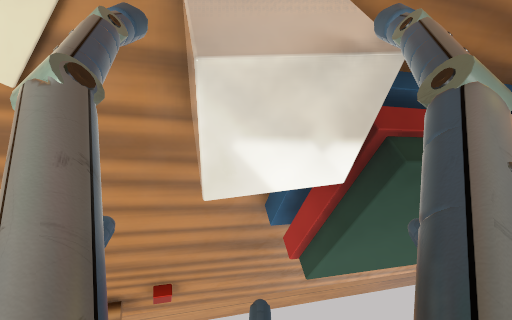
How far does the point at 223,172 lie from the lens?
0.193 m

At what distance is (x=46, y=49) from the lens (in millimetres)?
210

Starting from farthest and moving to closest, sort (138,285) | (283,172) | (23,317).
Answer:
(138,285)
(283,172)
(23,317)

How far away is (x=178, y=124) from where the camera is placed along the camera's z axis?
284 millimetres

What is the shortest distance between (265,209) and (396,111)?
23.7 cm

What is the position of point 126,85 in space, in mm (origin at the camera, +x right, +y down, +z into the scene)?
(-104, -60, 243)

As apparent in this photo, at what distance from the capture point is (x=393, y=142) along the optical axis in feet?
0.728

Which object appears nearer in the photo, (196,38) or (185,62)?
(196,38)

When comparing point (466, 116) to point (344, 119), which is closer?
point (466, 116)

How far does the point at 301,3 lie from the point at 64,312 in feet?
0.650

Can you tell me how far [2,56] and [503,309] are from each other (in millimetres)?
273

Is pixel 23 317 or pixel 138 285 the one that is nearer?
pixel 23 317

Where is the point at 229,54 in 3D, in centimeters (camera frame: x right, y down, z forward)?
(-1.2, -4.8, 13.7)

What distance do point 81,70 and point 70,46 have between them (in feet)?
0.039

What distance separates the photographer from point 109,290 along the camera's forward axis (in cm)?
51.1

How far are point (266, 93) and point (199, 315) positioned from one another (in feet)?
11.964

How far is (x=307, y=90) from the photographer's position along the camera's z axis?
0.159 metres

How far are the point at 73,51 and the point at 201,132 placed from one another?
9.2 centimetres

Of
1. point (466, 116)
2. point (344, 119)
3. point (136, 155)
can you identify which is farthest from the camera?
point (136, 155)

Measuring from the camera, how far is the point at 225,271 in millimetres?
559

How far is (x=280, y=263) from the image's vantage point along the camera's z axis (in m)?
0.589

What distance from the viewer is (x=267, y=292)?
701 millimetres

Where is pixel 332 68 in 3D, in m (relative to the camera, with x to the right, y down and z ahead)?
(0.039, -0.046, 0.153)
